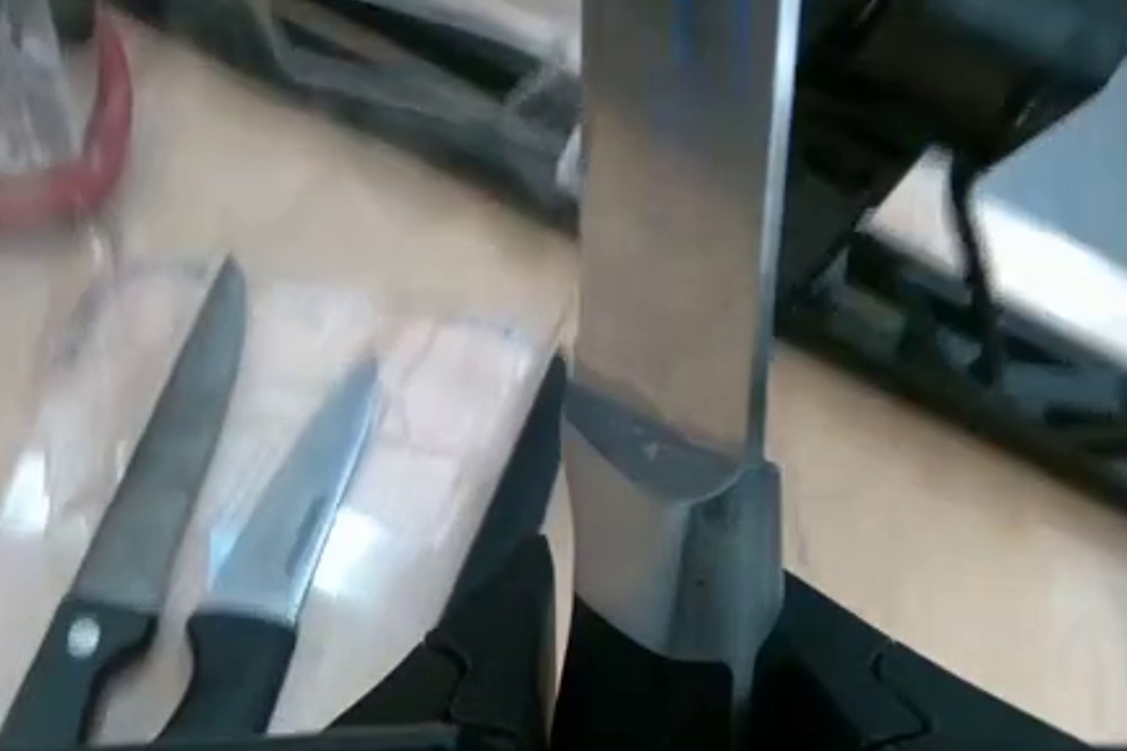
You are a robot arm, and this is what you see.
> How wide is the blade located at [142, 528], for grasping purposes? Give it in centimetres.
It's about 1.8 cm across.
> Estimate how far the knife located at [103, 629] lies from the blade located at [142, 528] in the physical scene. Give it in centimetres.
approx 2.7 cm
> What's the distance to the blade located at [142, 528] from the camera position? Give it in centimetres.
Somewhere near 20.0 cm.
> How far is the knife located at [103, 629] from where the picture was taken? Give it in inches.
The depth is 7.1 in.
